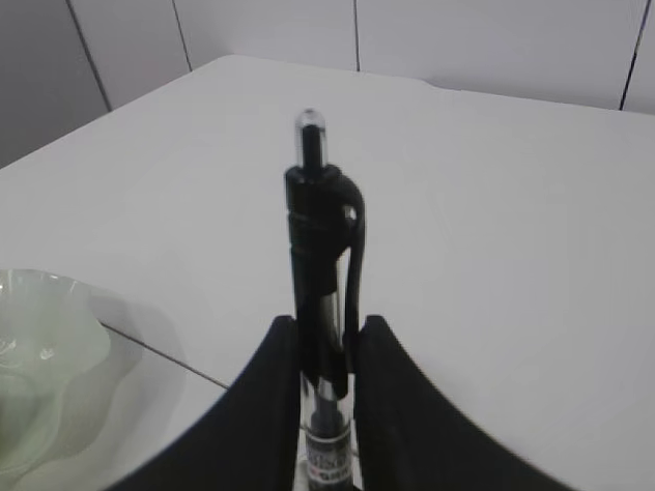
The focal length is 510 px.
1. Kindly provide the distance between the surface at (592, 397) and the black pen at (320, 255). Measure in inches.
12.4 in
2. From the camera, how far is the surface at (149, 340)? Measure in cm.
42.8 cm
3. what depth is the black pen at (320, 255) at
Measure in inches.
4.0 in
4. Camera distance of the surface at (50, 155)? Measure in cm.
72.4 cm
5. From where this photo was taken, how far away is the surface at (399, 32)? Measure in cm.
77.7 cm
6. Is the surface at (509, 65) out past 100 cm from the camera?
No
